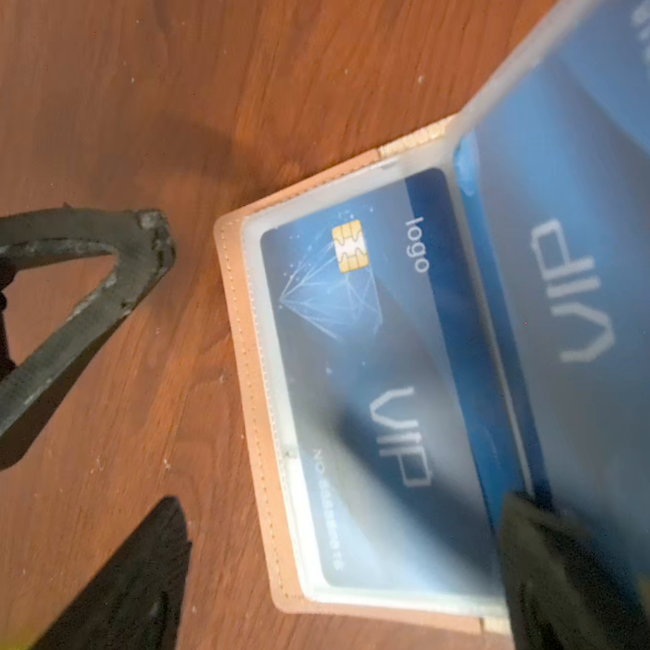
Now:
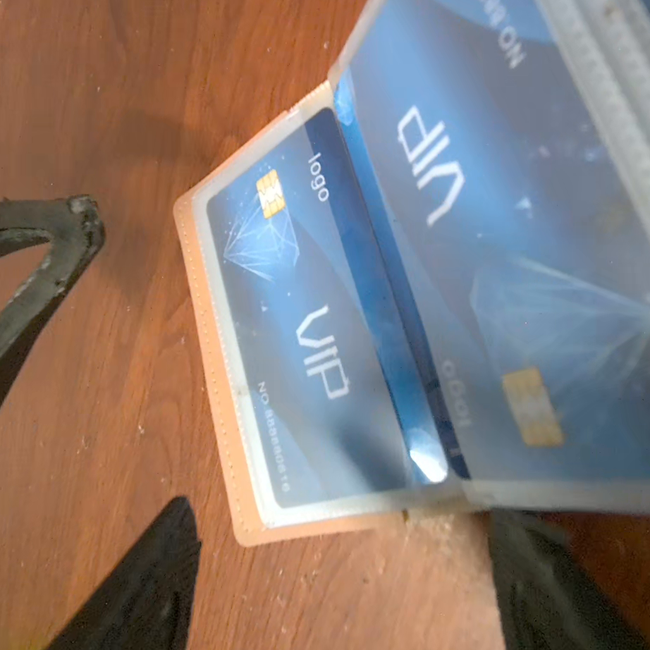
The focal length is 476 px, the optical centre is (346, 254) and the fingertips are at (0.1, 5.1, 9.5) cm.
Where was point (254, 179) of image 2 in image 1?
[329, 224]
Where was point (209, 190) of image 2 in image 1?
[265, 221]
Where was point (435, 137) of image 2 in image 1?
[581, 270]
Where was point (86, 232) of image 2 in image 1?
[156, 251]
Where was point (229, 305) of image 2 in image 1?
[282, 356]
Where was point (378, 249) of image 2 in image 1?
[490, 352]
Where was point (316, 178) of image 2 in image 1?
[415, 244]
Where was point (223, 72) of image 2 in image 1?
[287, 88]
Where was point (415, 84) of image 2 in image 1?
[560, 192]
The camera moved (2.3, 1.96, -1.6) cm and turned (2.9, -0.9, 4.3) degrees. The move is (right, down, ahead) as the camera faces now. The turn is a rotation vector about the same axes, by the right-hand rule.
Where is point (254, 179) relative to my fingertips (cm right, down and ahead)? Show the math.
In image 1: (329, 224)
Lens distortion: small
Without the rotation = (329, 224) rotated by (-2.9, 0.9, -4.3) degrees = (335, 249)
Shift in x = 335 − 254 = 81 px
Pixels from centre = 335 − 346 = -11 px
Depth = (focal length × move right − pixels from centre × move ahead) ÷ shift = (476 × 2.3 − (-11) × (-1.6)) ÷ 81 = (1094.8 − 17.6) ÷ 81 = 1077.2 ÷ 81 = 13.3 cm
Right of the camera ≈ -2.6 cm
Down from the camera ≈ -1.9 cm
From the fingertips = (right, down, depth) − fingertips = (-2.6, -1.9, 13.3) − (0.1, 5.1, 9.5) = (-2.7, -7.0, 3.8) cm
Is that point where the fingertips would close? no
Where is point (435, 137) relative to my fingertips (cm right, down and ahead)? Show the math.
In image 1: (581, 270)
Lens distortion: small
Without the rotation = (581, 270) rotated by (-2.9, 0.9, -4.3) degrees = (592, 276)
Shift in x = 592 − 435 = 157 px
Pixels from centre = 592 − 346 = 246 px
Depth = (focal length × move right − pixels from centre × move ahead) ÷ shift = (476 × 2.3 − 246 × (-1.6)) ÷ 157 = (1094.8 − (-393.6)) ÷ 157 = 1488.4 ÷ 157 = 9.5 cm
Right of the camera = (x − centre x) × depth ÷ focal length = (435 − 346) × 9.5 ÷ 476 = 1.8 cm
Down from the camera = (y − centre y) × depth ÷ focal length = (137 − 254) × 9.5 ÷ 476 = -2.3 cm
From the fingertips = (right, down, depth) − fingertips = (1.8, -2.3, 9.5) − (0.1, 5.1, 9.5) = (1.7, -7.4, 0.0) cm
Is that point where the fingertips would close? no
